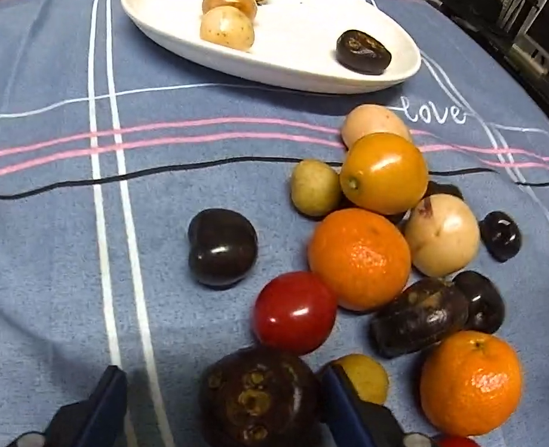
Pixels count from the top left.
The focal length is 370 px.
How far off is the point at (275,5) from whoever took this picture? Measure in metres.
0.339 metres
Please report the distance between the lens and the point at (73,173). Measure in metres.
0.166 metres
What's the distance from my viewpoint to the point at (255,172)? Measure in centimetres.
19.3 centimetres
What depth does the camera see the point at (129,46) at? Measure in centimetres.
24.1 centimetres
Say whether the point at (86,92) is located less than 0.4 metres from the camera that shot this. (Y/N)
Y
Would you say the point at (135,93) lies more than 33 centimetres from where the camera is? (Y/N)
N
